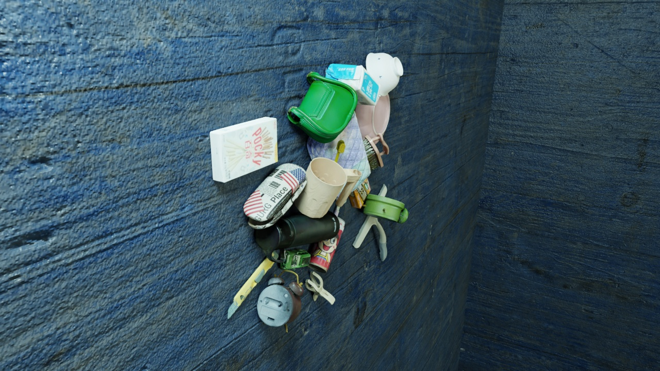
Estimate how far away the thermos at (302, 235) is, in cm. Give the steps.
Opposite edges: (261, 249), (335, 216)
True size parallel to the image plane ≈ 17.5 cm
Size in the image = sqrt((335 - 261)^2 + (249 - 216)^2) = 81 px
Focal length ≈ 470 px
Distance = focal length * true size / size in the image = 470 * 17.5 / 81 = 101.5 cm
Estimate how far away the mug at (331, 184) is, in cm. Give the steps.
Opposite edges: (332, 160), (309, 217)
True size parallel to the image plane ≈ 13.2 cm
Size in the image = sqrt((332 - 309)^2 + (217 - 160)^2) = 61 px
Distance = focal length * true size / size in the image = 470 * 13.2 / 61 = 101.7 cm
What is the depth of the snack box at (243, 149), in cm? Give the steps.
Opposite edges: (210, 149), (277, 149)
True size parallel to the image plane ≈ 11.8 cm
Size in the image = 277 - 210 = 67 px
Distance = focal length * true size / size in the image = 470 * 11.8 / 67 = 82.8 cm
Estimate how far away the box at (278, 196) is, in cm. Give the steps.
Opposite edges: (301, 167), (249, 225)
True size parallel to the image plane ≈ 15.0 cm
Size in the image = sqrt((301 - 249)^2 + (225 - 167)^2) = 78 px
Distance = focal length * true size / size in the image = 470 * 15.0 / 78 = 90.4 cm
